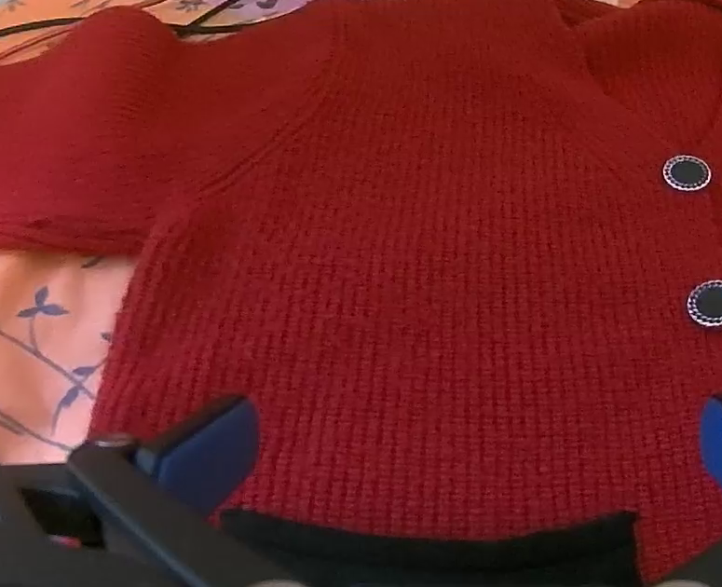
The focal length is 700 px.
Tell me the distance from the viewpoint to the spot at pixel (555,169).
0.281 m
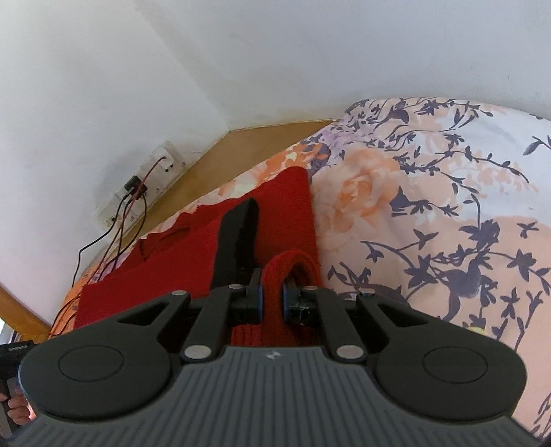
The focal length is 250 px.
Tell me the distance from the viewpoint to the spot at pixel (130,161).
0.550 m
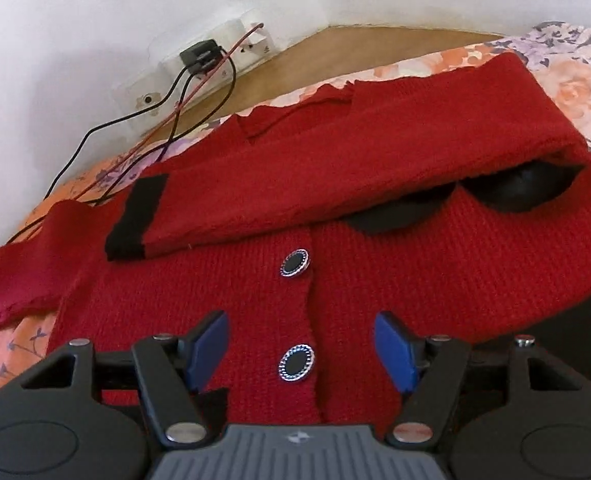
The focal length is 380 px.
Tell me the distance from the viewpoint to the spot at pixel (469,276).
0.193 m
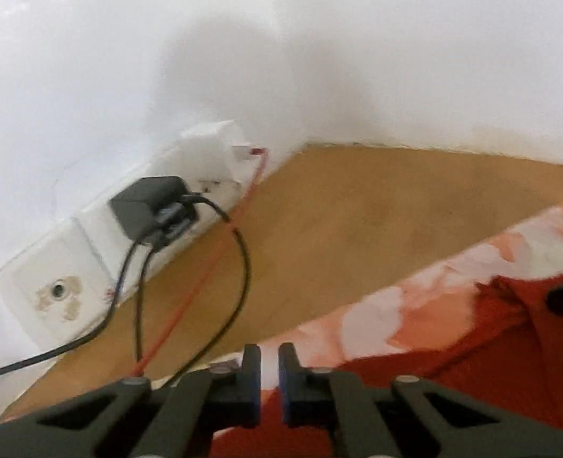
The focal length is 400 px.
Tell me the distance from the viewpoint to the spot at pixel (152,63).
0.341 m
